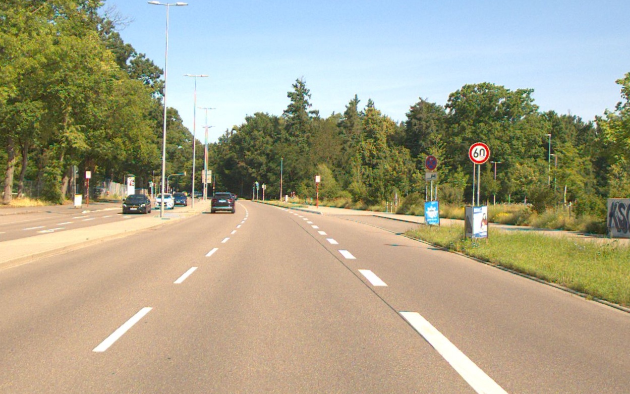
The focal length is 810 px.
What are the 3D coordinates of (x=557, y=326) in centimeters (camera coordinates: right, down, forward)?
(302, 153, 1013)

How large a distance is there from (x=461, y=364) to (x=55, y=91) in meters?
60.9

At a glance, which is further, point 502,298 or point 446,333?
point 502,298

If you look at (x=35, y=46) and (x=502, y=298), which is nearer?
(x=502, y=298)

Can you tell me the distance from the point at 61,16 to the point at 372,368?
6796cm

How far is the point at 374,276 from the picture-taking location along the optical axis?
1546 cm

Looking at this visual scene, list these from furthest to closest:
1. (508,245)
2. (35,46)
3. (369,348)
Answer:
(35,46), (508,245), (369,348)

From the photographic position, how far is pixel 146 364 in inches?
289

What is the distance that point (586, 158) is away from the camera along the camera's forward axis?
136 ft

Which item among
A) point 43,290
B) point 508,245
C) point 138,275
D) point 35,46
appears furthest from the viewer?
point 35,46

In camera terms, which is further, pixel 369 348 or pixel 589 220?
pixel 589 220

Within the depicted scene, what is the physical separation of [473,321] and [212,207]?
52027 millimetres

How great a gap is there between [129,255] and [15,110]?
49038 millimetres

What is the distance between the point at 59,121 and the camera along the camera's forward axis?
220 ft

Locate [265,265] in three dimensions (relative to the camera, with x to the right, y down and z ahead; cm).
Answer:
(-105, 140, 1742)

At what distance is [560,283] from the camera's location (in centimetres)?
1505

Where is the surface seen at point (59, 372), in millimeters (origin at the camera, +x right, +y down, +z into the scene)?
(-2169, 1423, 6925)

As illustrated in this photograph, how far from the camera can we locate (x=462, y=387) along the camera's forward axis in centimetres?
664

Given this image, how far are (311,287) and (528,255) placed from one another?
6.87 meters

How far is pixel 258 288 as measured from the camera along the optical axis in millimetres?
13205

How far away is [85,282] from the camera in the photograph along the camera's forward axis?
1377 cm

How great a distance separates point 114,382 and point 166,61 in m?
43.3

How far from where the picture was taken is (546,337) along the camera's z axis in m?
9.27
